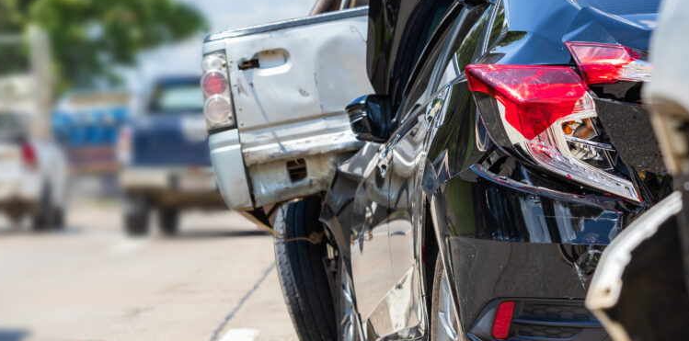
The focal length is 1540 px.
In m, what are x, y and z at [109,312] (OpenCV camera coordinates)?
(-1.37, 0.82, 8.89)

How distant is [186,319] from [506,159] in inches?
171

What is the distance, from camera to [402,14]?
5.41 metres

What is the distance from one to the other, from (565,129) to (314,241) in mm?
2946

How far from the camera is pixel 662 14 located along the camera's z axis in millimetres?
2593

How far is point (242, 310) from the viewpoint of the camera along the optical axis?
26.2ft

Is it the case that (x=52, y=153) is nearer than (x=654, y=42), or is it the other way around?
(x=654, y=42)

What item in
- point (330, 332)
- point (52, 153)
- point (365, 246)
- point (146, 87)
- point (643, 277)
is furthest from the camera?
point (52, 153)

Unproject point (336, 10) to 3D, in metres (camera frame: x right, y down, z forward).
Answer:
(-0.04, -0.80, 7.67)

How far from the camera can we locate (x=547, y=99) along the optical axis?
3702 mm

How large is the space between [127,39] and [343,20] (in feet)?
99.1

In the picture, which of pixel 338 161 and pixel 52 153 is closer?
pixel 338 161

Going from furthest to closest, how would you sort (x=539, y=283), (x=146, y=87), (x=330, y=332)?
(x=146, y=87) > (x=330, y=332) > (x=539, y=283)

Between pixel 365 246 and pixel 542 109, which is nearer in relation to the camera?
pixel 542 109

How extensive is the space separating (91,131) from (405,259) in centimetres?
4139

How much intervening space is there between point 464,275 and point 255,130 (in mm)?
3215

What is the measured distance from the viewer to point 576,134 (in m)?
3.67

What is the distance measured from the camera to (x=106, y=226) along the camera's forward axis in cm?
2174

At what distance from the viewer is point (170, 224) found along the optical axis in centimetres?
1887

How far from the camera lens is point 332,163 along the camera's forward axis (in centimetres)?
681

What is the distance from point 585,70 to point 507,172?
0.31 meters

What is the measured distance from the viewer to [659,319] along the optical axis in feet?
8.52

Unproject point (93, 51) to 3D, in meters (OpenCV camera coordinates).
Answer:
(-6.12, -2.92, 37.28)
